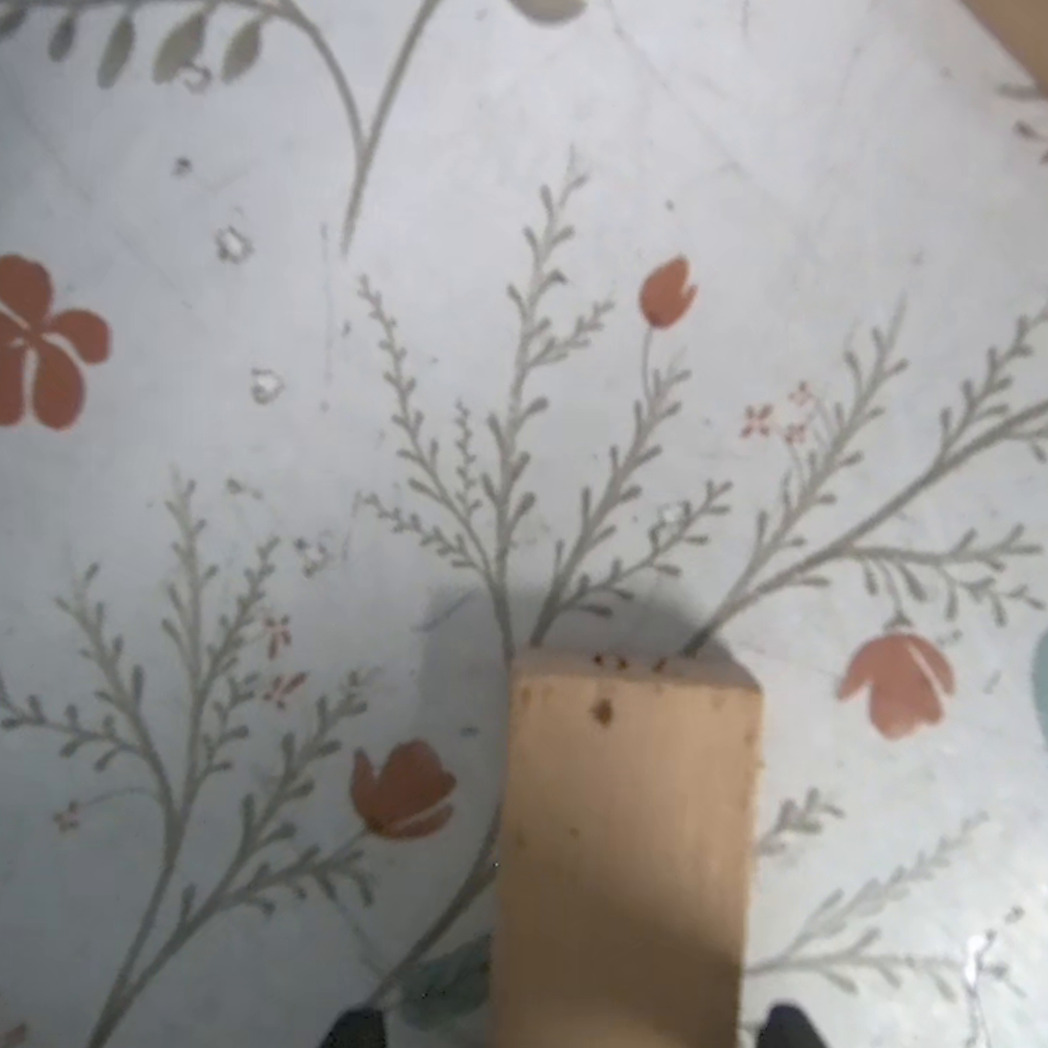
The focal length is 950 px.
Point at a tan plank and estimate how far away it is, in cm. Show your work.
Position in the image: (632, 738)
Edges: (491, 1006), (736, 1023)
Span in pixels = √((736 − 491)² + (1023 − 1006)²) = 246 px
Actual span ≈ 2.2 cm
Distance = focal length × actual span / span in pixels = 950 × 2.2 / 246 = 8.5 cm
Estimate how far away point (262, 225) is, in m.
0.099
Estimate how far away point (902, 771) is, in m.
0.103
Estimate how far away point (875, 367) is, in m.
0.100
